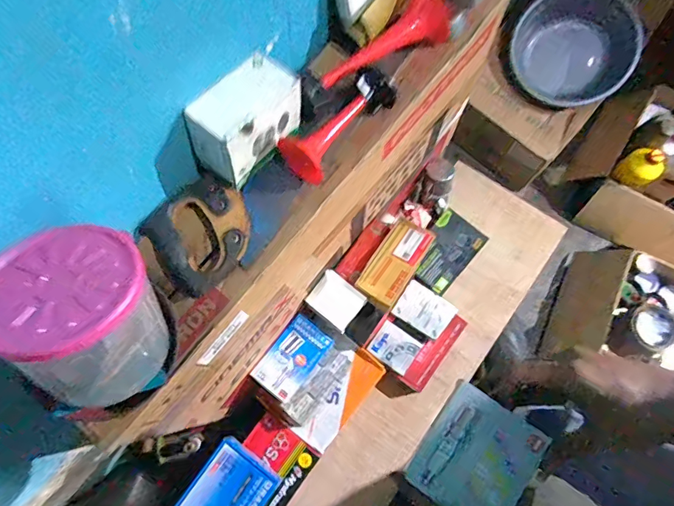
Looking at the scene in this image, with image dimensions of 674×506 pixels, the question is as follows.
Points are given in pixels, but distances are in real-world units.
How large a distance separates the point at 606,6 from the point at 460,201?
0.545 meters

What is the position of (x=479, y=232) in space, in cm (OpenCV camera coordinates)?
(33.8, -5.0, 108.2)

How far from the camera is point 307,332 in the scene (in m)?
0.854

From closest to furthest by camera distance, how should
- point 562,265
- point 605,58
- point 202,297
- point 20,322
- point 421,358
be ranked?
point 20,322
point 202,297
point 421,358
point 605,58
point 562,265

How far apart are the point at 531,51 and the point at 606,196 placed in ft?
1.447

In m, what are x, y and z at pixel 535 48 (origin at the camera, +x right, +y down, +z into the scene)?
(0.494, -0.509, 1.131)

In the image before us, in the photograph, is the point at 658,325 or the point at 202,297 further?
the point at 658,325

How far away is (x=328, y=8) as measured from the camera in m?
0.531

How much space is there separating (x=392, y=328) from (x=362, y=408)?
0.678 ft

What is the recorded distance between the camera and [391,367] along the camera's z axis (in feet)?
3.181

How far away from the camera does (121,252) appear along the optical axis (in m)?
0.394

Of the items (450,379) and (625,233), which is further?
(625,233)

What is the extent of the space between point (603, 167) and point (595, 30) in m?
0.410

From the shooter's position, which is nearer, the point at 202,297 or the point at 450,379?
the point at 202,297

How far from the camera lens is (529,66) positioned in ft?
3.801

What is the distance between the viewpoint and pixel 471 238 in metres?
1.074

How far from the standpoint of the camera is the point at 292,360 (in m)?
0.845

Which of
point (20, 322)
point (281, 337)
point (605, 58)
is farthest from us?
point (605, 58)

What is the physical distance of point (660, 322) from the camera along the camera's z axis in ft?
3.500

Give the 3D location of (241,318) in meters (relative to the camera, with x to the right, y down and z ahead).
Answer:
(-0.120, 0.082, 0.568)

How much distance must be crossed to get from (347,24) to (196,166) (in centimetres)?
24.9

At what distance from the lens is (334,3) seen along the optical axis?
53.1 cm

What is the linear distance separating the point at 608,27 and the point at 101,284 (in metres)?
1.224
